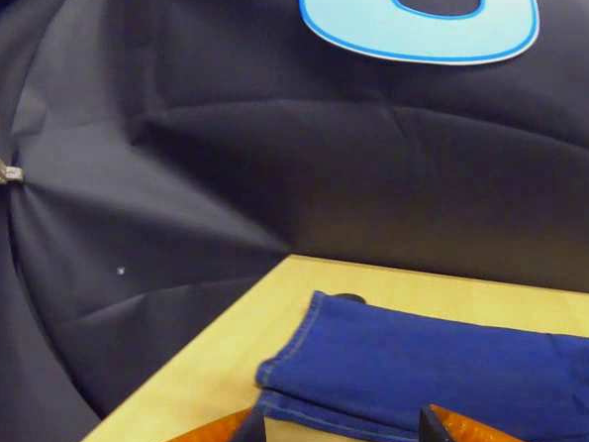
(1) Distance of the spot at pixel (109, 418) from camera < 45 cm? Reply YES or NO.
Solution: YES
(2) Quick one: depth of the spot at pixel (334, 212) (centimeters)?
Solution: 48.3 cm
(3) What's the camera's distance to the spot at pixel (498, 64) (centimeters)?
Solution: 27.3 cm
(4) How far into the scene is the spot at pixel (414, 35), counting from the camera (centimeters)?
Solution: 29.4 cm
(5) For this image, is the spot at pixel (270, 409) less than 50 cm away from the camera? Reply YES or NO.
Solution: YES
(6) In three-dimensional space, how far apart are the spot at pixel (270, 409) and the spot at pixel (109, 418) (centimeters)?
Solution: 17.2 cm
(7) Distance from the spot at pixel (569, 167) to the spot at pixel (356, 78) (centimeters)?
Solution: 30.3 cm
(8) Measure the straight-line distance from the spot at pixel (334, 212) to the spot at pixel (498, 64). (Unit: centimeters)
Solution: 33.6 cm
